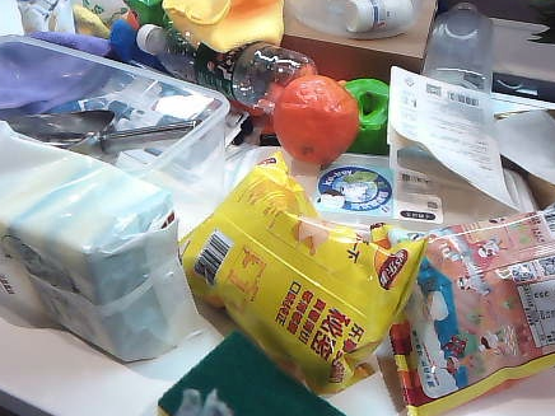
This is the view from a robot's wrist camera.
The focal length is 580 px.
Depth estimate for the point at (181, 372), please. The depth is 39.6 centimetres.
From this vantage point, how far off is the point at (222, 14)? 54.0 centimetres or so.
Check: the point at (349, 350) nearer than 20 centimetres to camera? No.
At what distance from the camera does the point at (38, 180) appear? I'd say 38.1 centimetres.
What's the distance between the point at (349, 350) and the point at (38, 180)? Roughly 22.9 centimetres.
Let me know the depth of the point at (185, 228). About 50.3 centimetres.
